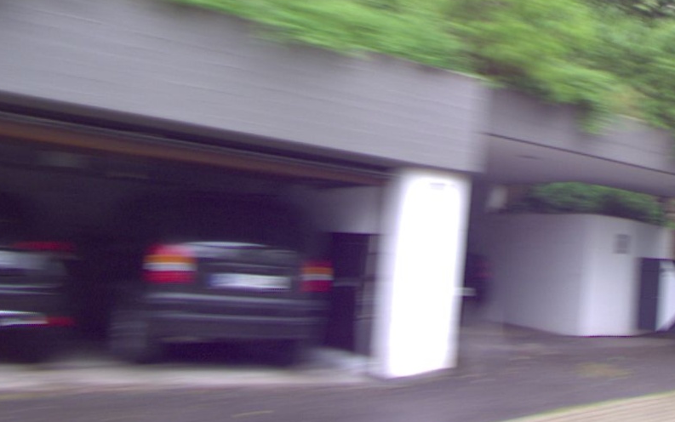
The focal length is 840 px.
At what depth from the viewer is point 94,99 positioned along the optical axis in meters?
6.37

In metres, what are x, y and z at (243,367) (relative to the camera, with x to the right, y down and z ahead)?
(-0.85, 1.42, 8.18)

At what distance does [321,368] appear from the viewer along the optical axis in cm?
832

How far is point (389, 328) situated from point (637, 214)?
6697 millimetres

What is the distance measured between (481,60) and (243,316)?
3.58 meters

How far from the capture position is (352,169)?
772 cm

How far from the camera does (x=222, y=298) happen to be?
7.81 meters

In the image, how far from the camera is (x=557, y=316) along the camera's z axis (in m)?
12.0

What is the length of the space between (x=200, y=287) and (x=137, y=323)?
2.19ft

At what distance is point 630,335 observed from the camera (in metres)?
11.2

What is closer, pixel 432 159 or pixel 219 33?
pixel 219 33

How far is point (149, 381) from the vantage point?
700 centimetres

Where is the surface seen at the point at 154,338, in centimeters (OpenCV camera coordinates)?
(-159, 110, 797)

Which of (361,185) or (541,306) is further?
(541,306)

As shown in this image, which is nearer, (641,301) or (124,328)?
(124,328)

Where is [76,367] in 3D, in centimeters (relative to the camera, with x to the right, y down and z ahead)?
(-209, 124, 743)

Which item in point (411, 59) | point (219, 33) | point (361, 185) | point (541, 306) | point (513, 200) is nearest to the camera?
point (219, 33)

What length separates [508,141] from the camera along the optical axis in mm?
9459

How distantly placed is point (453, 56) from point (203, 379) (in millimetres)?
4025

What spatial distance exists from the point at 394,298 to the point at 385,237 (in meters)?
0.68

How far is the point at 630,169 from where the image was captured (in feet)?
34.7

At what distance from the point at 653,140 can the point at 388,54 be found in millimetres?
4272

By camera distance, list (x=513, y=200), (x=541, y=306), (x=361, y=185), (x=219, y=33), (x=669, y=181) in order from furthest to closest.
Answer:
(x=513, y=200)
(x=541, y=306)
(x=669, y=181)
(x=361, y=185)
(x=219, y=33)
